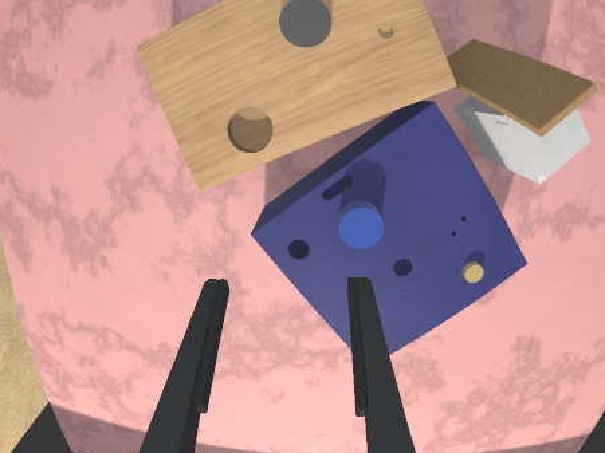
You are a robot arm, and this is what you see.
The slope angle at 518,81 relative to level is 71°.
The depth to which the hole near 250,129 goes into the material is 1.4 cm.
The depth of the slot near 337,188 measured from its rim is 1.6 cm.
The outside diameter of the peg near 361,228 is 3.2 cm.
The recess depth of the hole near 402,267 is 0.8 cm.
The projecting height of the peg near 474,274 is 0.6 cm.
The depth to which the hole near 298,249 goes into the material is 2.4 cm.
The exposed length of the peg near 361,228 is 1.9 cm.
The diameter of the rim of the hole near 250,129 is 3.4 cm.
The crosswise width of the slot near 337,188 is 0.9 cm.
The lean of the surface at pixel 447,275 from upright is 90°.
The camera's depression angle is 70°.
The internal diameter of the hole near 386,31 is 1.1 cm.
